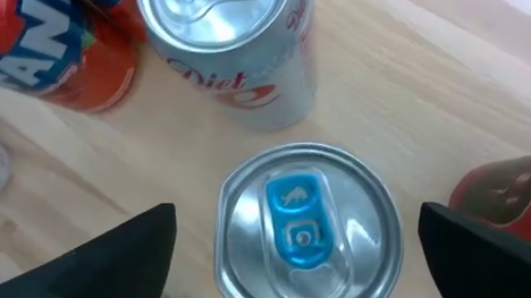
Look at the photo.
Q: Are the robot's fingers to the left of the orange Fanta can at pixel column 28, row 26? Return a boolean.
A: False
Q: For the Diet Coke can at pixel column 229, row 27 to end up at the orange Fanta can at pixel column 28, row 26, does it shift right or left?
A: left
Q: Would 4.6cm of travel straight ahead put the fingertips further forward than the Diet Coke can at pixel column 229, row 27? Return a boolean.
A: True
